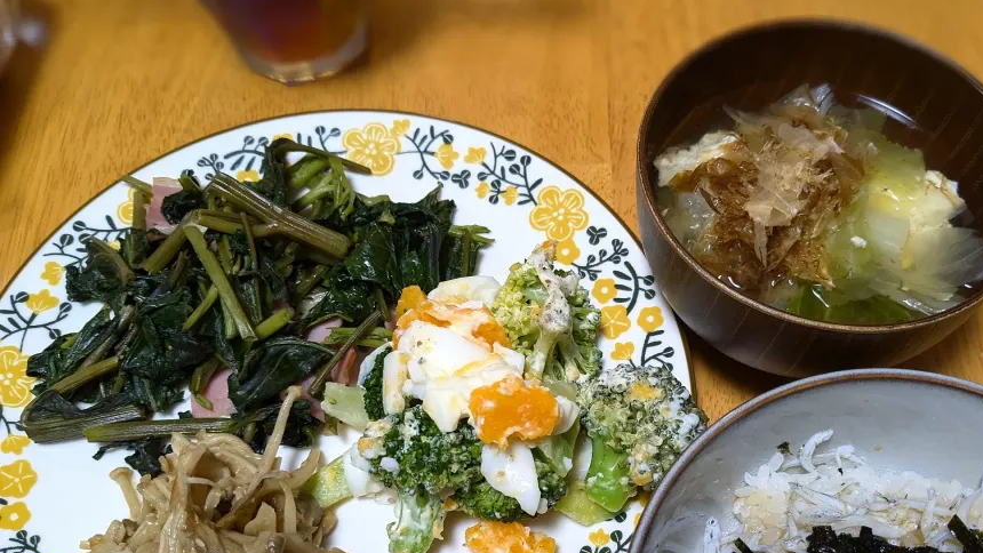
Give me the range from the camera to the broccoli floret at <634, 430>.
[A] 124.9 centimeters
[B] 56.8 centimeters
[C] 11.7 centimeters
[D] 25.8 centimeters
D
How much more distant than the spot at <540, 421> is the brown soup bowl at <914, 119>?
[A] 1.2 centimeters
[B] 4.2 centimeters
[C] 0.6 centimeters
[D] 2.2 centimeters
B
Estimate the distance that separates the broccoli floret at <634, 430> and the brown soup bowl at <914, 119>.
[A] 21.0 centimeters
[B] 31.3 centimeters
[C] 46.8 centimeters
[D] 14.1 centimeters
D
How far away from the viewer does the spot at <26, 322> sit?
[A] 62.3 centimeters
[B] 131.8 centimeters
[C] 29.5 centimeters
C
Not the pixel distance, the real one: how far is the spot at <540, 421> from the spot at <26, 322>?
[A] 29.2 centimeters
[B] 18.0 centimeters
B
Find the depth of the spot at <975, 112>.
[A] 84.5 centimeters
[B] 27.1 centimeters
[C] 47.9 centimeters
[D] 15.4 centimeters
B
The spot at <630, 433> is how far from the spot at <975, 112>?
[A] 6.9 centimeters
[B] 14.5 centimeters
[C] 30.5 centimeters
B
depth from camera for the spot at <630, 433>
[A] 25.8 centimeters
[B] 16.7 centimeters
[C] 39.9 centimeters
[D] 61.6 centimeters
A
